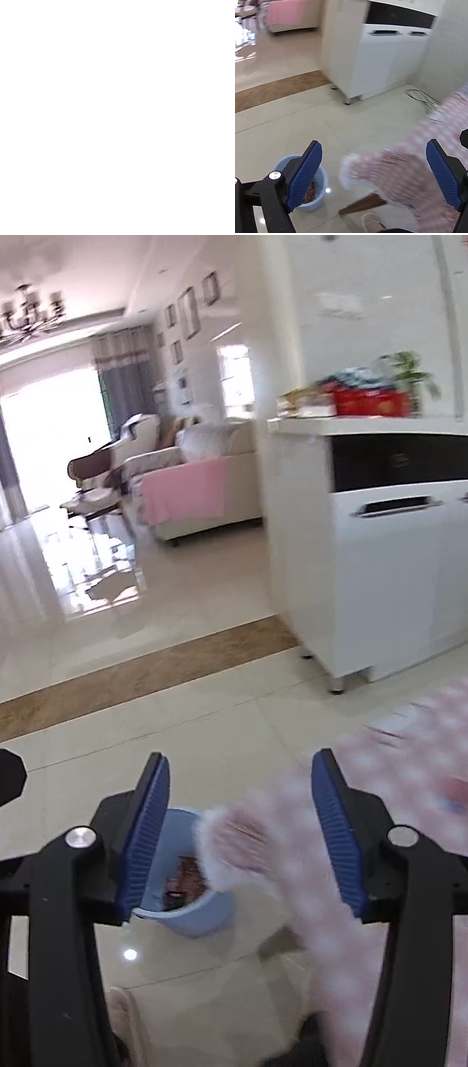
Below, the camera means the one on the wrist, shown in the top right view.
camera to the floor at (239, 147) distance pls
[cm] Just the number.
91.5
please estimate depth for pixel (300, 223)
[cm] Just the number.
70.1
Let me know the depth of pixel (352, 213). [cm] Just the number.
79.0
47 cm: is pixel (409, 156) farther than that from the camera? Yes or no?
no
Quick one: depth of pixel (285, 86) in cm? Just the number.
141.9
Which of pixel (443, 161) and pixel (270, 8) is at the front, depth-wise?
pixel (443, 161)
